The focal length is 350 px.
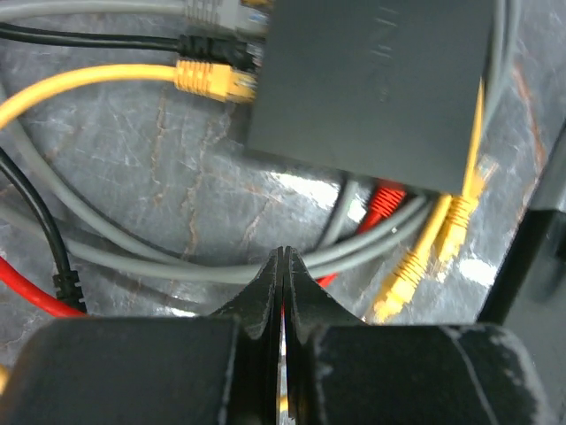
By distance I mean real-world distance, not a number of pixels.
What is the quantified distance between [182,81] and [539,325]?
0.240 m

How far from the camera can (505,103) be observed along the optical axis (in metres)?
0.199

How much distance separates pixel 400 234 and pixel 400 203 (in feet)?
0.058

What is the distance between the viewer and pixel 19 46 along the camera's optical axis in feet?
0.518

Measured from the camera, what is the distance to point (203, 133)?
0.173 m

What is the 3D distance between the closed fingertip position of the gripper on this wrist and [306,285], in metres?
0.046

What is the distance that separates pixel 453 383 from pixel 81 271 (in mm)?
178

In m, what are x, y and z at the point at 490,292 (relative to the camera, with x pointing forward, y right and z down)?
(0.207, 0.122, 0.047)

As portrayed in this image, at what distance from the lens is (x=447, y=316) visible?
199mm

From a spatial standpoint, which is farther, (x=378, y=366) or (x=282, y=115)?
(x=282, y=115)

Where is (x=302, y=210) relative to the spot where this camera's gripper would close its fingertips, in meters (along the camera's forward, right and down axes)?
(0.033, 0.009, -0.021)

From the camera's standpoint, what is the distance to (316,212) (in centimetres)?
18.4

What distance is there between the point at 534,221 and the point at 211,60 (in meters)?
0.205

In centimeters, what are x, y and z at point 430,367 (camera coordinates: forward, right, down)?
(3.1, 1.3, 1.4)

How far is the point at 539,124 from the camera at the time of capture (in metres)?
0.204

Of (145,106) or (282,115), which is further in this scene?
(145,106)

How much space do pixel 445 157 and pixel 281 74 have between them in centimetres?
8.1

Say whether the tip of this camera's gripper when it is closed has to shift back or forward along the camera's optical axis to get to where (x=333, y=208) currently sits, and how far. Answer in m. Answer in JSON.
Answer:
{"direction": "forward", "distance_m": 0.036}

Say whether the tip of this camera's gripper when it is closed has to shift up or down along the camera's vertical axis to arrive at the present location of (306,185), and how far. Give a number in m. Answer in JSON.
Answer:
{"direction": "up", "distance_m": 0.033}

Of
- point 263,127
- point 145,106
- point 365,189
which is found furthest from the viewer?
point 365,189

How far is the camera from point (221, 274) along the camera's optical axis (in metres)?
0.164

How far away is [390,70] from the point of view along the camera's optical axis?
0.496 feet

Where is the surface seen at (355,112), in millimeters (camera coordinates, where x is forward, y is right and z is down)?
(148, 29, -44)

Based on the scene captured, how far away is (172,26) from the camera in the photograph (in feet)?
0.551

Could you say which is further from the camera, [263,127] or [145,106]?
[145,106]

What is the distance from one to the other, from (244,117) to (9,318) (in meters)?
0.147

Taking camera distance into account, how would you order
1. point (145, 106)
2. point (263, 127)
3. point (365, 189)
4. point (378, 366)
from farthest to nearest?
point (365, 189), point (145, 106), point (263, 127), point (378, 366)
